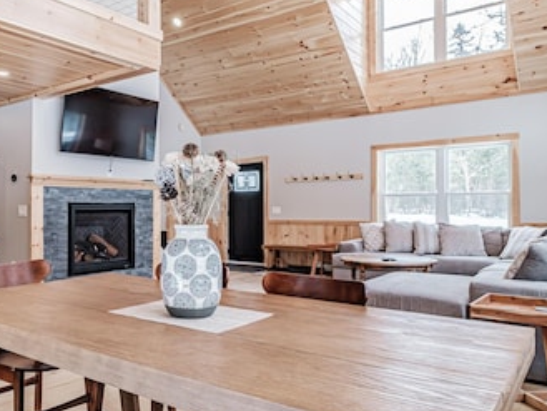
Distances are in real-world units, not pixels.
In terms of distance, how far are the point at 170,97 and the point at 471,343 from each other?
813 cm

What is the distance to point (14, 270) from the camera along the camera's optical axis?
2310 mm

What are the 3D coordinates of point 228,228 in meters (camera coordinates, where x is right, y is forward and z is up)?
(-0.88, 9.26, -0.43)

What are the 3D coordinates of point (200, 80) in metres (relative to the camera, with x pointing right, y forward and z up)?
(-1.24, 8.07, 2.06)

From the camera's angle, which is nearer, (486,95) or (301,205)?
(486,95)

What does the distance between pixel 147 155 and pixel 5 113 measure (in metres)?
1.81

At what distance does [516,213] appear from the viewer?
22.5ft

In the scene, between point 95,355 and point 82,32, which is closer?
point 95,355

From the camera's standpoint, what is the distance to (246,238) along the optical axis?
29.9 feet

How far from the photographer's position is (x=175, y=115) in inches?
351

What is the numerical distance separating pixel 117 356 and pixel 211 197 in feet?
2.11

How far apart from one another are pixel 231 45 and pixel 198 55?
25.1 inches

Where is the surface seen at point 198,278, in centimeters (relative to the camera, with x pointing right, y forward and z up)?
(-24, 152, -23)

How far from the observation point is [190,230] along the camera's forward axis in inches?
61.4

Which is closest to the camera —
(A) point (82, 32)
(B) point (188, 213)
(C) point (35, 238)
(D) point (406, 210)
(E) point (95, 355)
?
(E) point (95, 355)

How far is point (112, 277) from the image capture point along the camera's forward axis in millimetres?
2313

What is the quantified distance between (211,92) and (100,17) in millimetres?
4753

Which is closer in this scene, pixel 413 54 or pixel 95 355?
pixel 95 355

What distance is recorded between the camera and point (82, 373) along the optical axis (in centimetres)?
118

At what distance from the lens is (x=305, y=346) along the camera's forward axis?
1260 millimetres

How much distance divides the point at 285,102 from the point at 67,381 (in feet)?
19.3

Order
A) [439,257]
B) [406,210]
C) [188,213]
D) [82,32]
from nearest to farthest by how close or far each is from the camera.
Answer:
[188,213], [82,32], [439,257], [406,210]

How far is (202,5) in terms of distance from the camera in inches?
257
